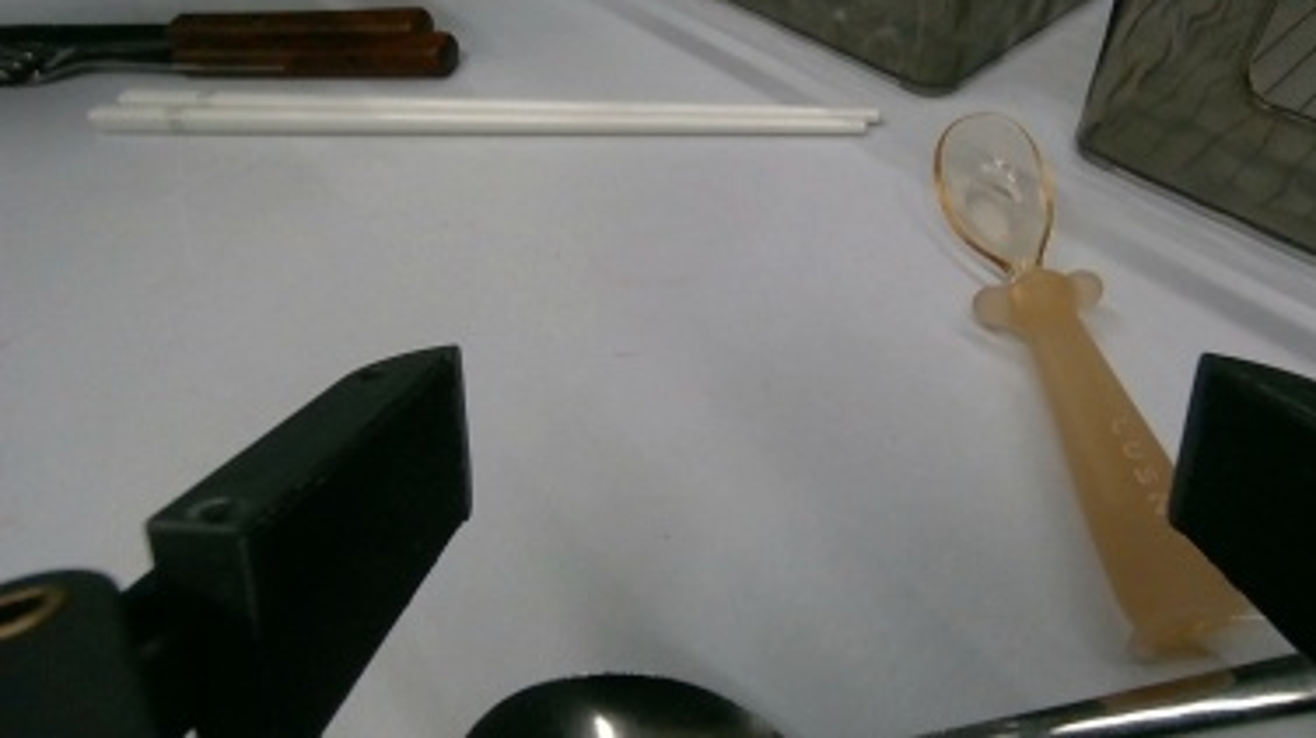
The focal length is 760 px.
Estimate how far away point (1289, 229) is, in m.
0.18
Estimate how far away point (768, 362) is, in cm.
16.5
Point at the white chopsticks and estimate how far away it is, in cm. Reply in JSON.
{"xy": [474, 117], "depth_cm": 23.2}
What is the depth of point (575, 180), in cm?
21.2
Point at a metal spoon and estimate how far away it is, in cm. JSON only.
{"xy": [603, 704], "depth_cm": 11.2}
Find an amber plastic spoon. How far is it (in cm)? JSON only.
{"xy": [1058, 365], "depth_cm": 15.1}
